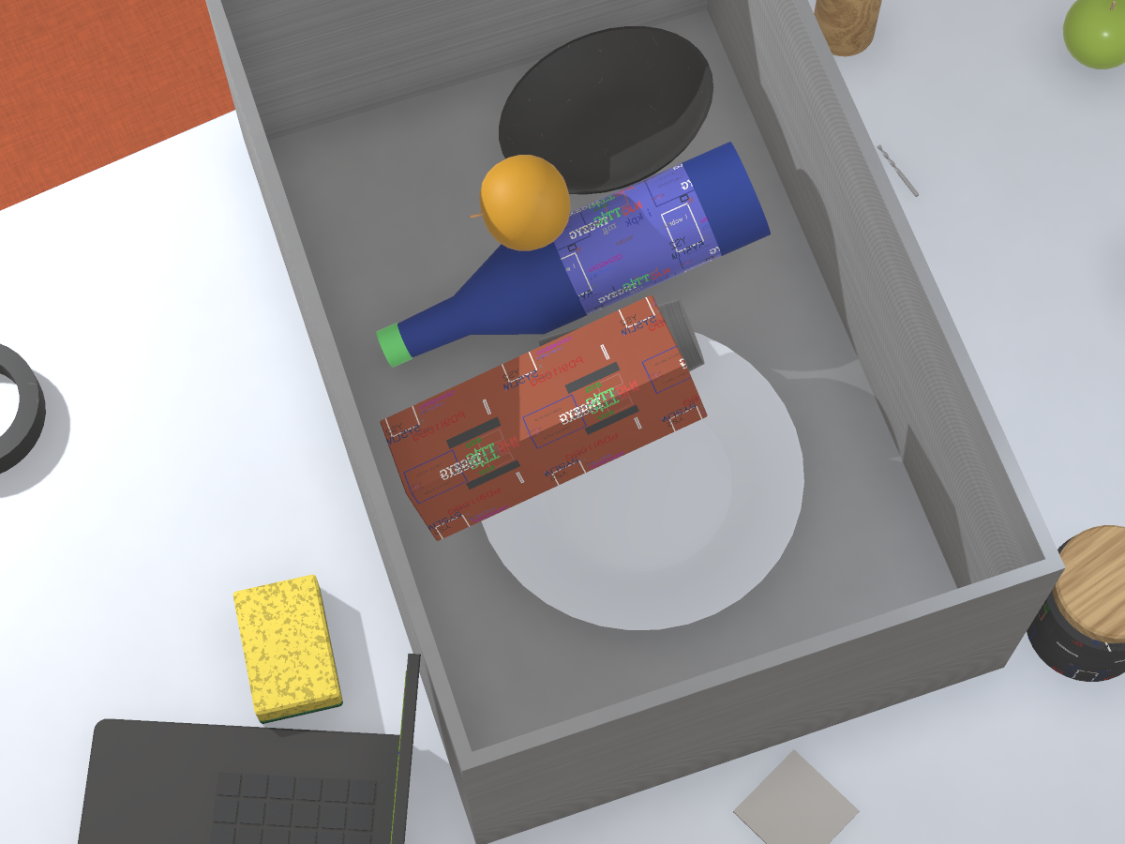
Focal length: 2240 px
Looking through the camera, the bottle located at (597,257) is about 1.65 metres away.
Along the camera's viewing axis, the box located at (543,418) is 1.53 metres out.
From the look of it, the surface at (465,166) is 1.77 metres from the camera.
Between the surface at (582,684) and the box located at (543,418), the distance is 0.21 metres.
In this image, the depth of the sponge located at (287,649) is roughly 1.59 metres.
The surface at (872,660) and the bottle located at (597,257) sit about 0.38 metres from each other.
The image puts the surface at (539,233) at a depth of 1.61 metres.
